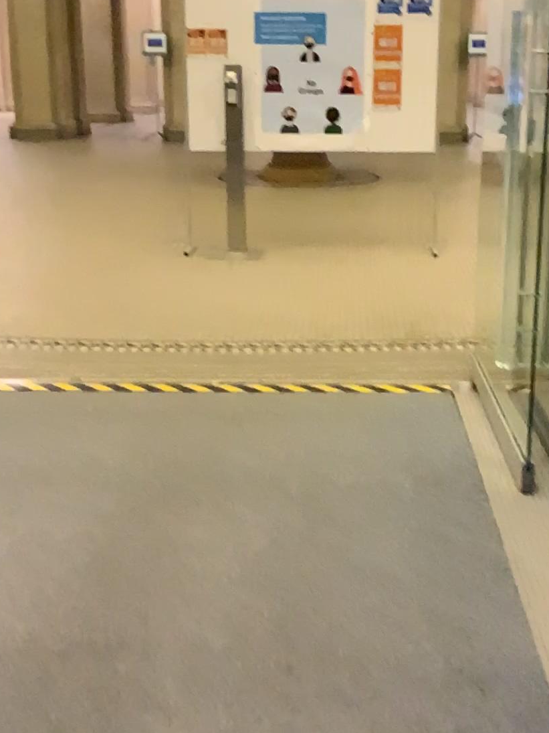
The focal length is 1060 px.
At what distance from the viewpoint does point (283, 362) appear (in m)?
4.94

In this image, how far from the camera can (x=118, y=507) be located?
345 cm

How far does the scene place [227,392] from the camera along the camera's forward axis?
4617mm

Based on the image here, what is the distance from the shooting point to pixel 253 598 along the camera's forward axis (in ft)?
9.35

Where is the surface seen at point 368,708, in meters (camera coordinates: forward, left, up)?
(2.36, -0.21, -0.75)

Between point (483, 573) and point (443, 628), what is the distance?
1.08ft

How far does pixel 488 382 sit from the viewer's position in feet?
15.1

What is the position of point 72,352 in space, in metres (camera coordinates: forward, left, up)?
(5.03, 0.94, 0.07)

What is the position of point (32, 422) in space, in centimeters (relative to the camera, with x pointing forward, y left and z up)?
(426, 95, -22)

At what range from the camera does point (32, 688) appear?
2.46 meters

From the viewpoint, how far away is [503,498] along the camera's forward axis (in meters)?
3.47

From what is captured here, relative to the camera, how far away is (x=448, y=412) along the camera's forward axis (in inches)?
171

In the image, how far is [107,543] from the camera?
3195 mm
